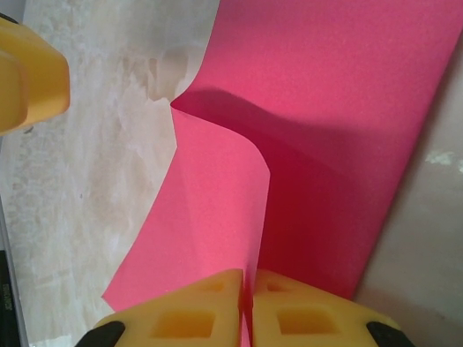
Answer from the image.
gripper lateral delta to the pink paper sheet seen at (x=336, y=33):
right: 2.3 centimetres
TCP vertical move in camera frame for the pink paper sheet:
up
